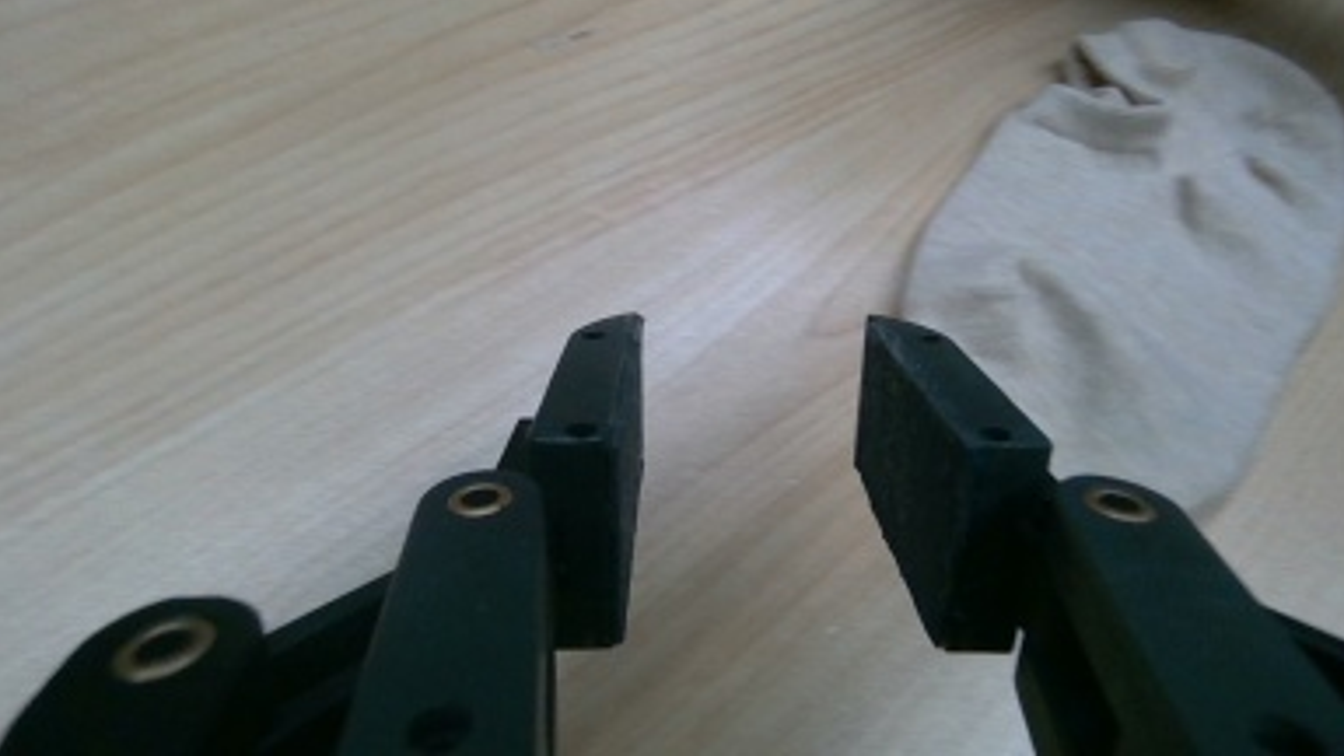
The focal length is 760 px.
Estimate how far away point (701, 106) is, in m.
0.200
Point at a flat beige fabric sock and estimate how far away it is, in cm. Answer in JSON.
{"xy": [1167, 232], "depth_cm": 18.9}
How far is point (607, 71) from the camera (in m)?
0.203
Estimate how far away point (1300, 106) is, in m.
0.216
